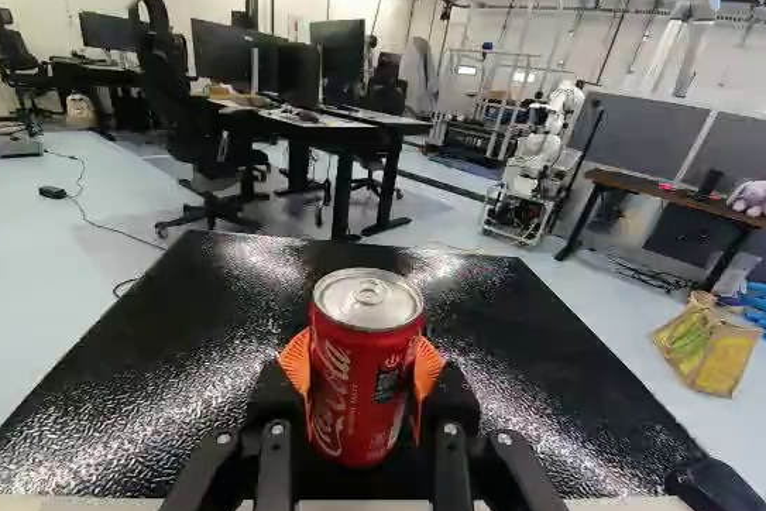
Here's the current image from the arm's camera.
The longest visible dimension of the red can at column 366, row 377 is 109 millimeters.
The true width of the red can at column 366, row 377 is 48 millimeters.
